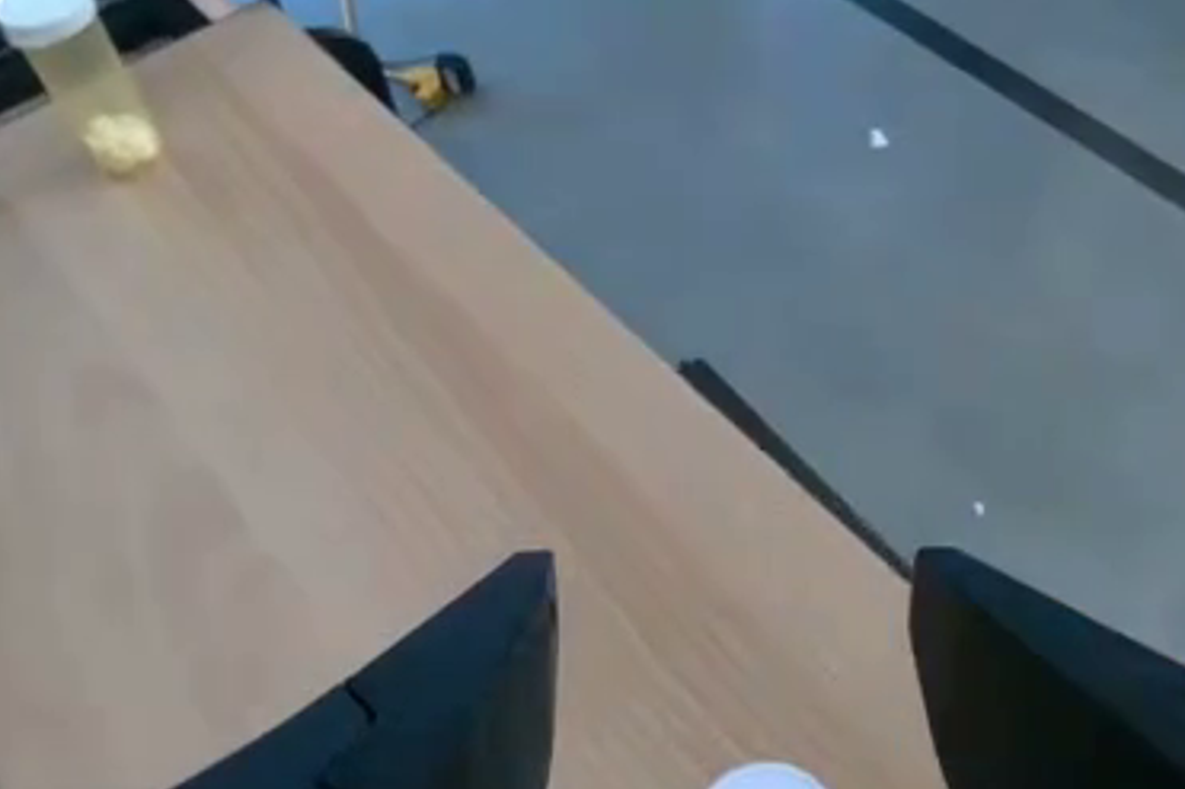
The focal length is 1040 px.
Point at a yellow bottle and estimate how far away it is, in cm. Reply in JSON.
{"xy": [46, 11], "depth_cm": 29.9}
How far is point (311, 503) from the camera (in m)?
0.27
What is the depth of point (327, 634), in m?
0.25
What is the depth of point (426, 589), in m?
0.26
